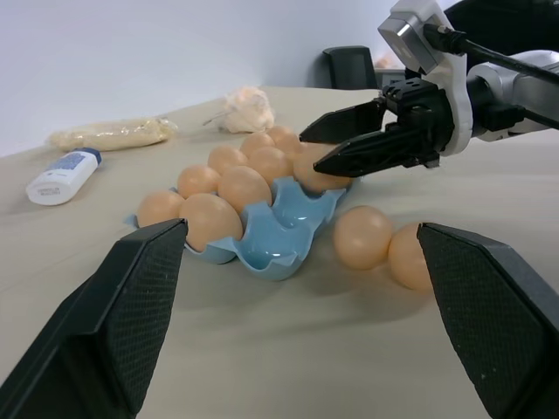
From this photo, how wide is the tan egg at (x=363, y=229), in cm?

4

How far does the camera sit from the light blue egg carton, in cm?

23

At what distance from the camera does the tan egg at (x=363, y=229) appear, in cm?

22

